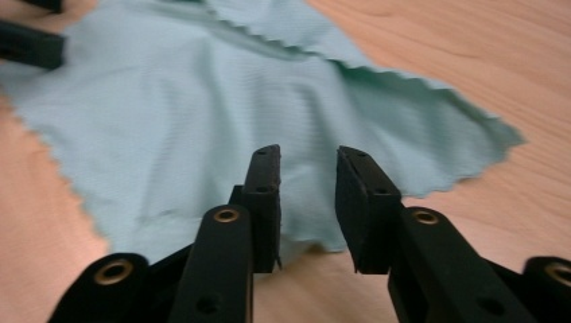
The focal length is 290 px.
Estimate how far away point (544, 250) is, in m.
0.14
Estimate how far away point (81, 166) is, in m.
0.16
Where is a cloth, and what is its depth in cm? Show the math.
Location: (174, 113)
Endpoints: (38, 131), (517, 131)
Size in the image = 517 - 38 = 479 px
Actual size ≈ 27.5 cm
Distance = focal length × actual size / size in the image = 290 × 27.5 / 479 = 16.6 cm
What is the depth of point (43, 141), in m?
0.17
